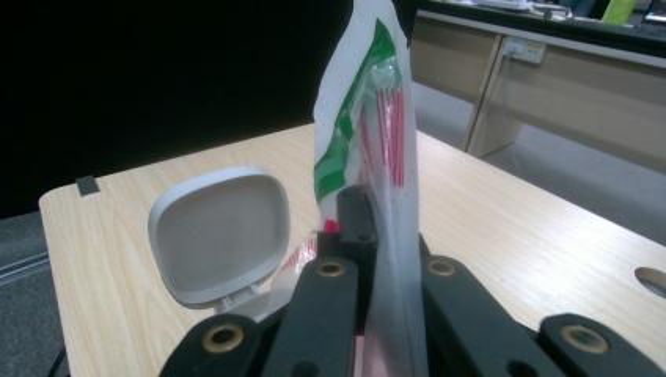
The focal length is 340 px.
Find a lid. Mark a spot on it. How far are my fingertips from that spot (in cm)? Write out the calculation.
Where the fingertips would meet: at (359, 208), depth ≈ 11.2 cm
Lid: at (215, 236), depth ≈ 18.2 cm
Ahead = object depth − fingertip depth = 18.2 − 11.2 = 7.0 cm
Right of the fingertips ≈ -7.1 cm
Down from the fingertips ≈ 1.9 cm
Distance = √(ahead² + right² + down²) = √(7.0² + (-7.1)² + 1.9²) = 10.1 cm
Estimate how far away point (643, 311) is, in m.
0.344
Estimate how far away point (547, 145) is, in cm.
190.6
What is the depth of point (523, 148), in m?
2.015
